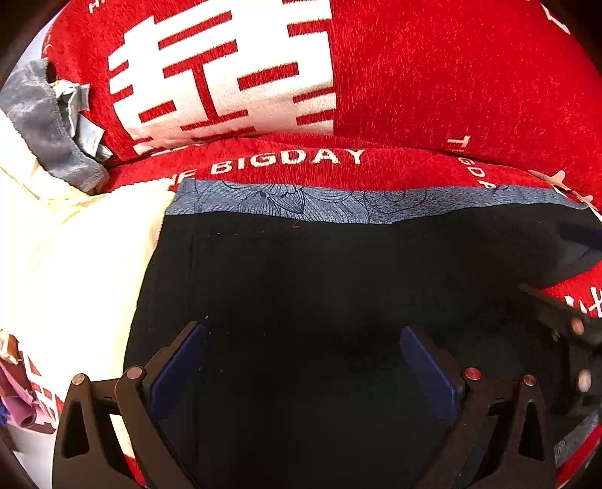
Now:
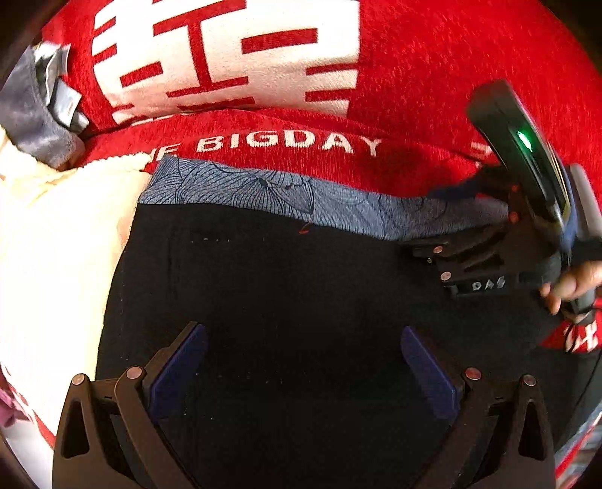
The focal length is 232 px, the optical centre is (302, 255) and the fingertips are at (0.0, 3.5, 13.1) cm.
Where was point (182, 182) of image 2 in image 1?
[199, 198]
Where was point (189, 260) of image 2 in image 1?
[205, 261]
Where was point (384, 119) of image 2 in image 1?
[365, 131]
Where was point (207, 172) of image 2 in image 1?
[219, 189]
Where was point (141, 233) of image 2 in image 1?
[167, 239]
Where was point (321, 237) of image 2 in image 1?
[311, 230]
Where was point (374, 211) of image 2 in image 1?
[358, 204]
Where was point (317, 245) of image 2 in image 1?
[308, 238]
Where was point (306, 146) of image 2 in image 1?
[299, 162]
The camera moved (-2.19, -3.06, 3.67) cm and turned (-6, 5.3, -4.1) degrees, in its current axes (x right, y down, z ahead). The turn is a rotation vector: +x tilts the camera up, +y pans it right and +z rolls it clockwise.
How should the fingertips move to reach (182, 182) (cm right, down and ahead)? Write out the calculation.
Match in image 1: (199, 198)
Lens distortion: significant, but it mostly cancels in the depth
Corrected for the turn = (199, 198) rotated by (6, -5.3, 4.1) degrees = (174, 159)
Disparity in y = 159 − 182 = -23 px
Pixels from centre = 159 − 255 = -96 px
Depth = (focal length × move down − pixels from centre × move ahead) ÷ disparity = (232 × (-3.06) − (-96) × 3.67) ÷ (-23) = (-709.92 − (-352.32)) ÷ (-23) = -357.6 ÷ (-23) = 15.5 cm
Right of the camera ≈ -9.2 cm
Down from the camera ≈ -5.6 cm
From the fingertips = (right, down, depth) − fingertips = (-9.2, -5.6, 15.5) − (0.0, 3.5, 13.1) = (-9.2, -9.1, 2.4) cm
Would closing now pinch that exact spot? no
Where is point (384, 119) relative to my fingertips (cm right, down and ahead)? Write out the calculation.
Match in image 1: (365, 131)
Lens distortion: too large to triangulate
Depth ≈ 22.5 cm
Right of the camera ≈ 9.6 cm
Down from the camera ≈ -16.0 cm
From the fingertips = (right, down, depth) − fingertips = (9.6, -16.0, 22.5) − (0.0, 3.5, 13.1) = (9.6, -19.5, 9.4) cm
Would closing now pinch that exact spot? no
